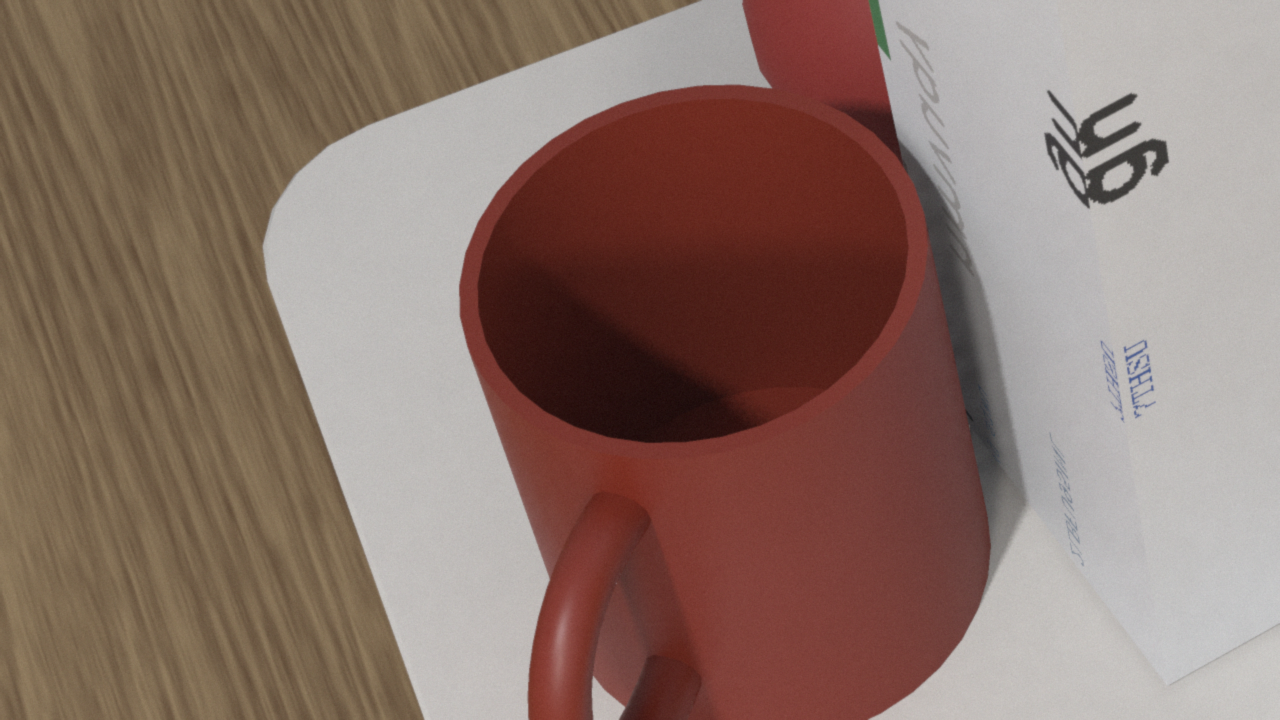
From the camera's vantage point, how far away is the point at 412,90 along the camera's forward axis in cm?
125.0

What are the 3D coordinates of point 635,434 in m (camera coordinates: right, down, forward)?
(-0.001, 0.013, 0.749)

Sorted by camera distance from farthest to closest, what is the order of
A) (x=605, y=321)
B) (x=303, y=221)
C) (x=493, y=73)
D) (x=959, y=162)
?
(x=493, y=73)
(x=303, y=221)
(x=605, y=321)
(x=959, y=162)

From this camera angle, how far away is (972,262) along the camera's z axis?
68.7 cm

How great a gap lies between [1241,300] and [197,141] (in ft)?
2.139

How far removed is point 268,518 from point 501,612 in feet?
1.415

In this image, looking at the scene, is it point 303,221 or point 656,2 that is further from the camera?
point 656,2

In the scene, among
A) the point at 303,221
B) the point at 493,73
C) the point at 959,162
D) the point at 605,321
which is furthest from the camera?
the point at 493,73

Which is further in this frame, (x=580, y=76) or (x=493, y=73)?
(x=493, y=73)

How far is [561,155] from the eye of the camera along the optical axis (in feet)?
2.272

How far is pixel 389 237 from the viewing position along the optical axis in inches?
31.35

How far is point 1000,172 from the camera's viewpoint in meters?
0.644

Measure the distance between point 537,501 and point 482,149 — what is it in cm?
13.7

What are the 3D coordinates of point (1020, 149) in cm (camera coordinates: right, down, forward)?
(5.5, -3.1, 62.7)

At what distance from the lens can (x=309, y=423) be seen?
1182 mm

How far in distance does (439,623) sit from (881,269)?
0.101 metres

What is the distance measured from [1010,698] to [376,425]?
13.1cm

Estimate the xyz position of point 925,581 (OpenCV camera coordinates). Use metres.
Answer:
(0.046, 0.036, 0.699)

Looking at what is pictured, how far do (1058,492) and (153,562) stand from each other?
49.7 centimetres

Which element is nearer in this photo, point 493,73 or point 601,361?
point 601,361

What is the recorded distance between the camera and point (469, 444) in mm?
764

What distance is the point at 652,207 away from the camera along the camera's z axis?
712mm

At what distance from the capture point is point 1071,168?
0.607 meters
